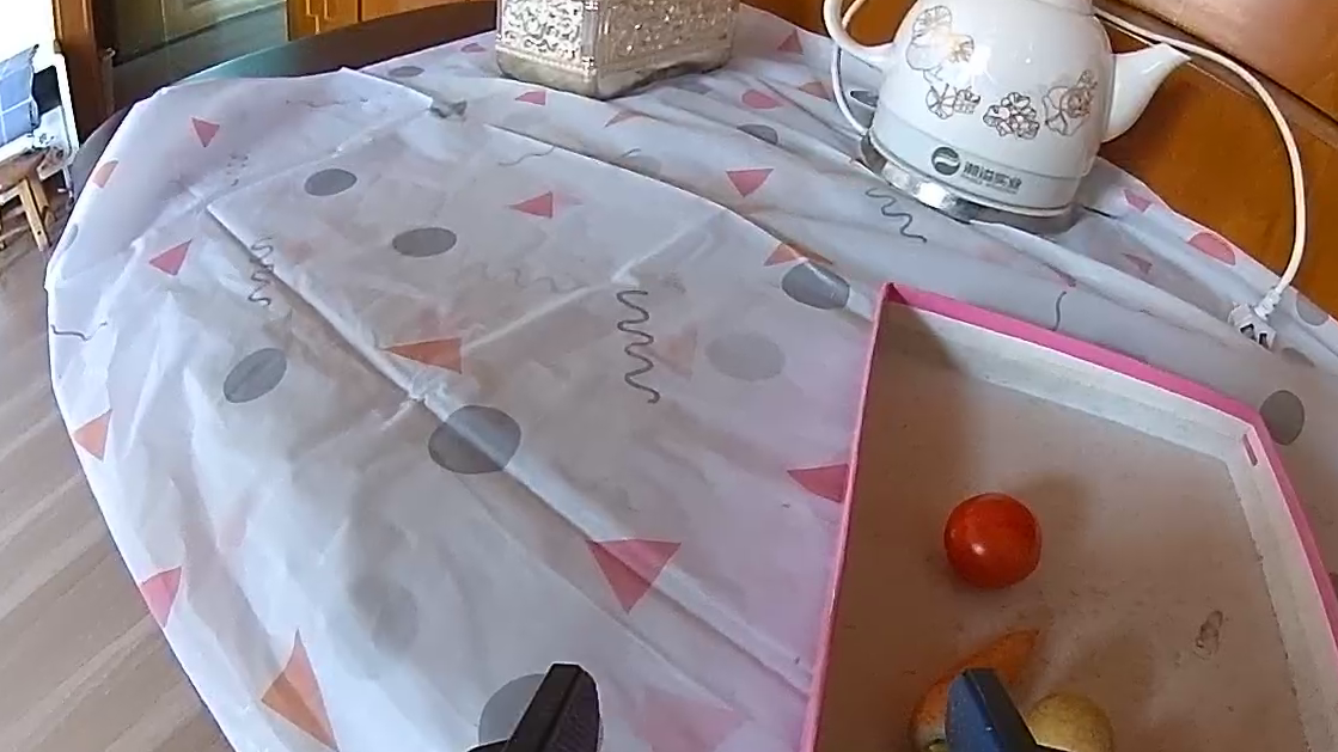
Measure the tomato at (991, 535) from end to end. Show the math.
Real size ≈ 2.7 cm
Opposite edges: (981, 495), (1004, 586)
Size in pixels = √((1004 - 981)² + (586 - 495)²) = 94 px
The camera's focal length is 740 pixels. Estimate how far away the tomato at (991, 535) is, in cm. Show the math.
Depth = focal length · real size / size in pixels = 740 · 2.7 / 94 = 21.3 cm
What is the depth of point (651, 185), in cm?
35.5
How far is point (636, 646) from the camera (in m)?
0.185
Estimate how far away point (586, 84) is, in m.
0.449
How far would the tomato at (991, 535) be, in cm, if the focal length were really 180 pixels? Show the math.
Depth = focal length · real size / size in pixels = 180 · 2.7 / 94 = 5.2 cm
